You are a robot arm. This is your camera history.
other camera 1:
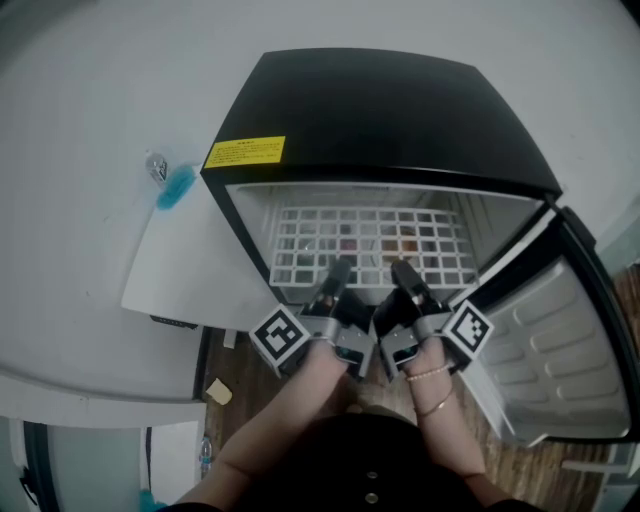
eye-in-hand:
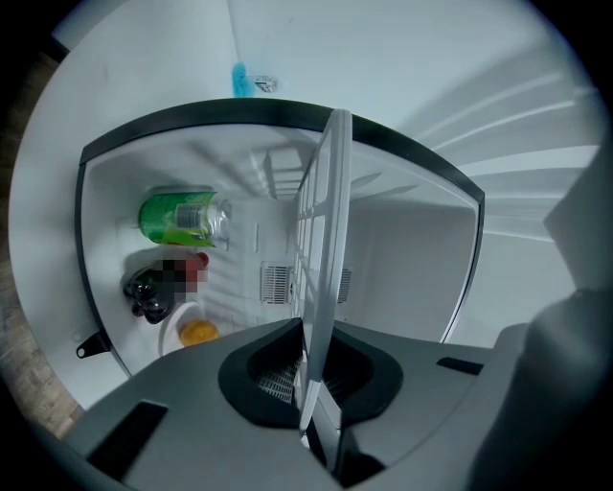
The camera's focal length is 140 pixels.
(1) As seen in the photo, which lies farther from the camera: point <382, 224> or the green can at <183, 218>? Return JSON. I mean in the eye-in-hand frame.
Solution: {"estimate": "point <382, 224>"}
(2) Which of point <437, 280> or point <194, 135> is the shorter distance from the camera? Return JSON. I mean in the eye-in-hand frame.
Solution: {"estimate": "point <194, 135>"}
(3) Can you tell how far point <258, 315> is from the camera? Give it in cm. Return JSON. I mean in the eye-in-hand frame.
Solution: {"estimate_cm": 30.3}
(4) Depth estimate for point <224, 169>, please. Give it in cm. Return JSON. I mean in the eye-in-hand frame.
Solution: {"estimate_cm": 10.8}
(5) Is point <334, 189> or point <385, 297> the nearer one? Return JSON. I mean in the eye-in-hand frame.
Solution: {"estimate": "point <334, 189>"}
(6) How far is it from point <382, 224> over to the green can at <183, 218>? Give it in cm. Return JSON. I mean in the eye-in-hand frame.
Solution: {"estimate_cm": 31.6}
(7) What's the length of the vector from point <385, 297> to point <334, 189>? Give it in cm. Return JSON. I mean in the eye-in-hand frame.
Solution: {"estimate_cm": 26.9}
